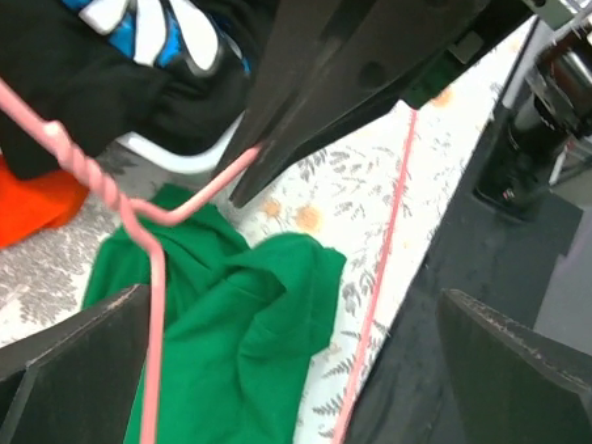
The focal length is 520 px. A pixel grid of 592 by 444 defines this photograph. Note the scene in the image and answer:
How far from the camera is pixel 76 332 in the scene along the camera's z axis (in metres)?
0.106

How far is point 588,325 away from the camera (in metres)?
0.492

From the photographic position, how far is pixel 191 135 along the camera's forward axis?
40.2cm

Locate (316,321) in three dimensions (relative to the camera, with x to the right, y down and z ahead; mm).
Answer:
(16, 78, 399)

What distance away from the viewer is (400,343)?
464 mm

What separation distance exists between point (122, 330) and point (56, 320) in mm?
356

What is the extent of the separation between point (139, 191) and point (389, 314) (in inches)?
10.38

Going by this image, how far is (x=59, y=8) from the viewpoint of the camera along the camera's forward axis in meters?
0.408

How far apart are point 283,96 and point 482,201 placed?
0.418m

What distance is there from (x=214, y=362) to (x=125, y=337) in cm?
25.9

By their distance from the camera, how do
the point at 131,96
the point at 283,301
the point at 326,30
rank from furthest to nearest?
the point at 131,96, the point at 283,301, the point at 326,30

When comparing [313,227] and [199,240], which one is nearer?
[199,240]

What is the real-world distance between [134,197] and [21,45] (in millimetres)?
157

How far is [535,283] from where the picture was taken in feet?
1.653

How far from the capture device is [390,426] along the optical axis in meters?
0.432

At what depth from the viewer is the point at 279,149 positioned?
17.8 cm

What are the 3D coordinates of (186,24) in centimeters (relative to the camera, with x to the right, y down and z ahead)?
(-9.1, -16.4, 43.0)

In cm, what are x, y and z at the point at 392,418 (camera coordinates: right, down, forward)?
(8.3, 16.9, 43.5)

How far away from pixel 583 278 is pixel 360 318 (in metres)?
0.238

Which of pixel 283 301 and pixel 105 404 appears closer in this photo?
pixel 105 404

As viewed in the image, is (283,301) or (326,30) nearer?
(326,30)

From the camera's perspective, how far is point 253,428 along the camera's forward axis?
373 mm

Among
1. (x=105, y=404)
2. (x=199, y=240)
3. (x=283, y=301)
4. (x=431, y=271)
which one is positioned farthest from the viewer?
(x=431, y=271)
